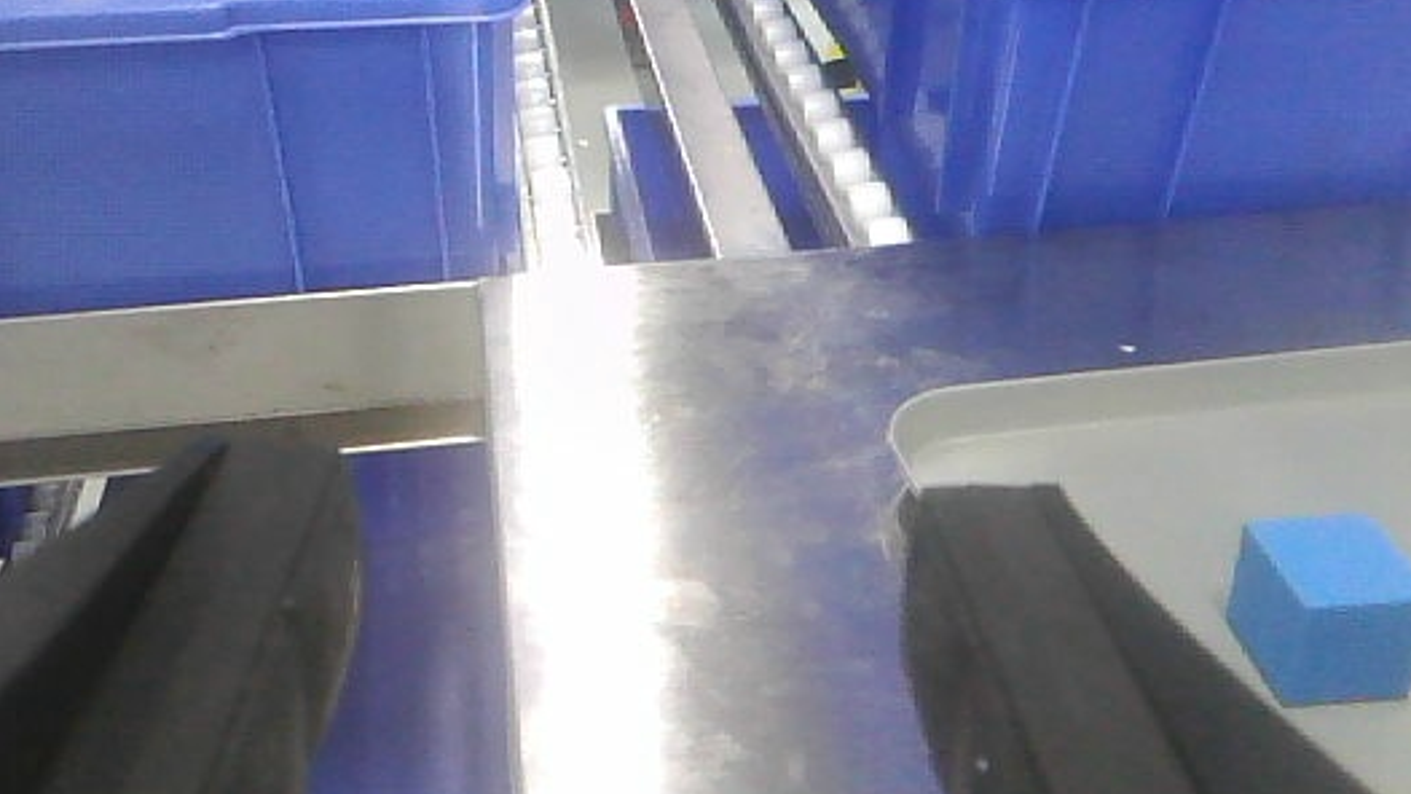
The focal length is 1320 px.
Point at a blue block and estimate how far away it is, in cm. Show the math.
Position in the image: (1331, 604)
Edge pixels: (1331, 516), (1331, 701)
Size in pixels = 701 − 516 = 185 px
Real size ≈ 4.9 cm
Distance = focal length × real size / size in pixels = 1320 × 4.9 / 185 = 35.0 cm
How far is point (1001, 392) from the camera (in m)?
0.478
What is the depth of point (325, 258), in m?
0.597
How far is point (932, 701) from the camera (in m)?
0.111
